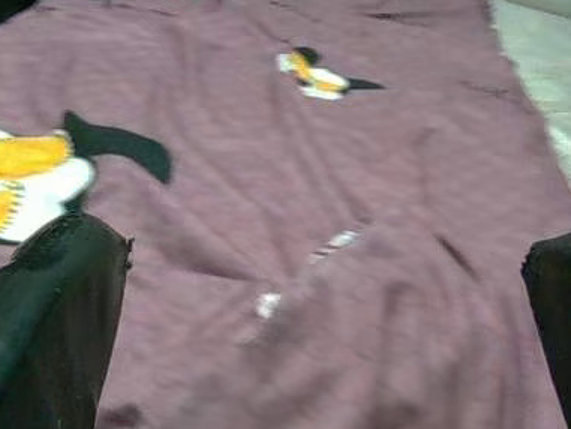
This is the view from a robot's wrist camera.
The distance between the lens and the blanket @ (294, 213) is 469 millimetres.
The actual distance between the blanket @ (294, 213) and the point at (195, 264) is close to 110 millimetres.
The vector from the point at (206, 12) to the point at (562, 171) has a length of 490 millimetres.
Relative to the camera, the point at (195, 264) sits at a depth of 385 millimetres.
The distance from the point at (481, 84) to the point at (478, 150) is 210 millimetres.
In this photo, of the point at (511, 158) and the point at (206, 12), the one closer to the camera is the point at (511, 158).
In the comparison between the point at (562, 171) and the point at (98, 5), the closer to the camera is the point at (562, 171).
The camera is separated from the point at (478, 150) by 631 millimetres.
